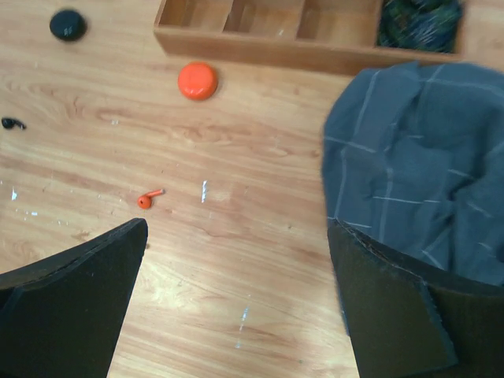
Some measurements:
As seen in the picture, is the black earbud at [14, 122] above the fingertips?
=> yes
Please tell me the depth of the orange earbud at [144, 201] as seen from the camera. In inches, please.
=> 14.0 inches
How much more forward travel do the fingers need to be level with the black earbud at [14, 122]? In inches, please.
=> 10.0 inches
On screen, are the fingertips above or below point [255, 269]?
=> above
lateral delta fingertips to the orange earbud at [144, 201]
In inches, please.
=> left 4.6 inches
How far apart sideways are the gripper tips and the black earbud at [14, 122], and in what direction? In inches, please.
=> left 12.4 inches
